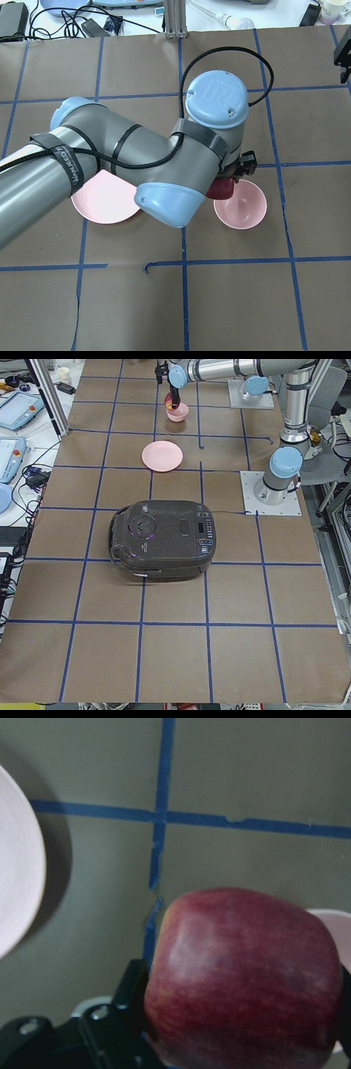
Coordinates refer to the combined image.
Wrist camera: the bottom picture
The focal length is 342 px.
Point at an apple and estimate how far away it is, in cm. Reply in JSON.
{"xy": [244, 977], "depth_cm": 11.3}
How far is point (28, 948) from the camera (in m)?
0.291
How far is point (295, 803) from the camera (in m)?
0.288
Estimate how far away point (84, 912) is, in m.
0.289
